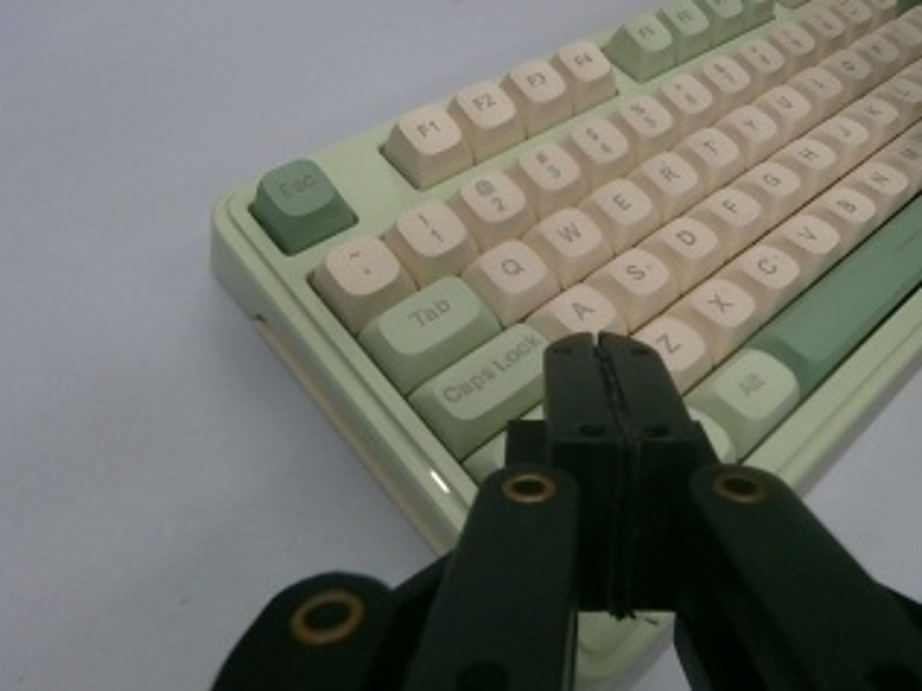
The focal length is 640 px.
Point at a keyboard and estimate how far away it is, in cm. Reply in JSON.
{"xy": [722, 185], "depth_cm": 18.1}
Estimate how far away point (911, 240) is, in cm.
17.1
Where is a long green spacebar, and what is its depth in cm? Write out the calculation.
Position in the image: (812, 333)
Edge pixels: (865, 243), (910, 289)
Size in the image = sqrt((910 - 865)**2 + (289 - 243)**2) = 64 px
Actual size ~ 1.6 cm
Depth = focal length * actual size / size in the image = 640 * 1.6 / 64 = 16.0 cm
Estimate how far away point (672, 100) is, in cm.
18.7
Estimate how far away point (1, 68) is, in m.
0.224
